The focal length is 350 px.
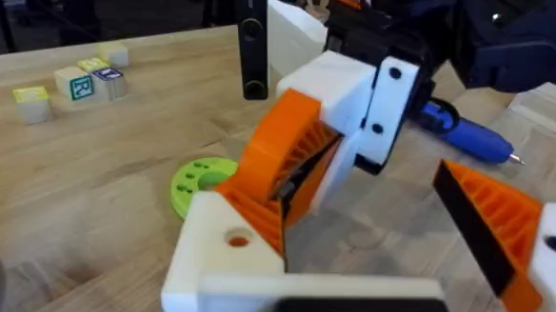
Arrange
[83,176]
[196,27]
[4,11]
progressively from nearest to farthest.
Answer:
[83,176] < [4,11] < [196,27]

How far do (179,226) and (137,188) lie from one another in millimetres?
66

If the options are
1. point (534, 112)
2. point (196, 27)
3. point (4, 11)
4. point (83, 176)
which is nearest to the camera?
point (83, 176)

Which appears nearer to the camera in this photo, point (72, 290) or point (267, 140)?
point (267, 140)

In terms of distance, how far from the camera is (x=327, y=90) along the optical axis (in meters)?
0.17

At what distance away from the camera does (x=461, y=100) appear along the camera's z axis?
69.5cm

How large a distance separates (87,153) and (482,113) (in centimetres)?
67.1

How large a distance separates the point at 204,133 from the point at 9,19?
2.55 metres

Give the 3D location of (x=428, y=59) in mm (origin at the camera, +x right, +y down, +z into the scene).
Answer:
(84, -54, 192)

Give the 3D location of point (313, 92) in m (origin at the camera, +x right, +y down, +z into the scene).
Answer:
(0.017, -0.031, 0.167)

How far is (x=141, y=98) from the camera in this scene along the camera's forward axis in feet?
1.58

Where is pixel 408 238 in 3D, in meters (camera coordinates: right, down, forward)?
(0.141, 0.089, 0.374)

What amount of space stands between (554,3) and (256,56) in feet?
0.70

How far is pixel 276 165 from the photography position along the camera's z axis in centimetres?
13.9

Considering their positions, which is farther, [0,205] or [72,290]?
[0,205]

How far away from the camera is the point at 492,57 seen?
0.22 m

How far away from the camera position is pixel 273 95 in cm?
55.8

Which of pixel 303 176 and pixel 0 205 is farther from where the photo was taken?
pixel 0 205

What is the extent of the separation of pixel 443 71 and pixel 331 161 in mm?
714

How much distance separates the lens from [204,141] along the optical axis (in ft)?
1.42

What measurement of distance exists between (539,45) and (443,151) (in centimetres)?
33.2

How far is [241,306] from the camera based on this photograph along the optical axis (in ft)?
0.30

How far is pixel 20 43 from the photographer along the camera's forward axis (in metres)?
2.04
